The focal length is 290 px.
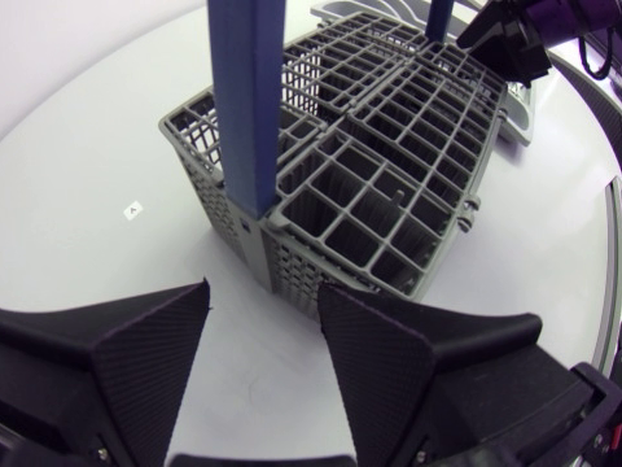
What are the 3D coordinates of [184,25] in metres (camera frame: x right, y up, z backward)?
(-0.227, 0.399, -0.420)

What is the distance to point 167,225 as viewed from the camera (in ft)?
0.769

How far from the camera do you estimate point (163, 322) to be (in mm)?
66

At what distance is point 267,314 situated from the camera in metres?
0.210

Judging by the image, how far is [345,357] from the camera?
0.087 m

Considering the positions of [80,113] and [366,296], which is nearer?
[366,296]

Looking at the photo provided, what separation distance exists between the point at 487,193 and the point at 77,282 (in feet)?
1.370

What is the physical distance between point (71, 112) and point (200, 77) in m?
0.211

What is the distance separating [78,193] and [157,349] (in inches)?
11.20

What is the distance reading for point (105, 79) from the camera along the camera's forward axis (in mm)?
336

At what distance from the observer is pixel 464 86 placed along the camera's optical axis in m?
0.171

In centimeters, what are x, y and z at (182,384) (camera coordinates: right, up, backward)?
(-3.9, -5.0, -8.0)

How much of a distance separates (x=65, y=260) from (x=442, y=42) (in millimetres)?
394

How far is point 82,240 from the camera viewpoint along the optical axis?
0.219m

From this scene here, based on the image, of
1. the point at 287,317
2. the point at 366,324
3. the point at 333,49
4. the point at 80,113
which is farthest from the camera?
the point at 80,113

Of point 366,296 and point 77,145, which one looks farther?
point 77,145

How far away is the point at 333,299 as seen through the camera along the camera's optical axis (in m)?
0.097
